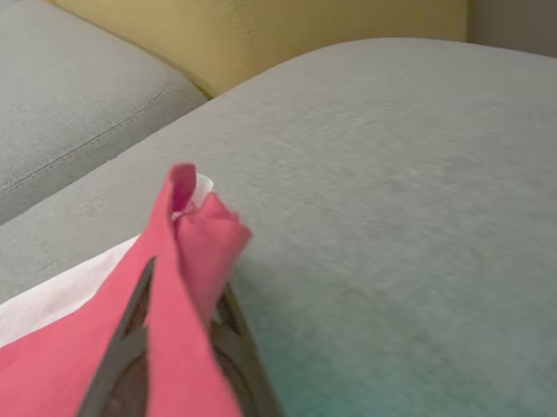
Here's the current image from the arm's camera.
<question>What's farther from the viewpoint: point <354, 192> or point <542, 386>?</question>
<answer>point <354, 192></answer>
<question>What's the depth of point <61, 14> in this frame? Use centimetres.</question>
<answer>about 83.9 cm</answer>
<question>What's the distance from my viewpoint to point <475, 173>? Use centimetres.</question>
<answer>about 20.5 cm</answer>
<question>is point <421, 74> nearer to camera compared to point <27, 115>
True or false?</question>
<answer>true</answer>
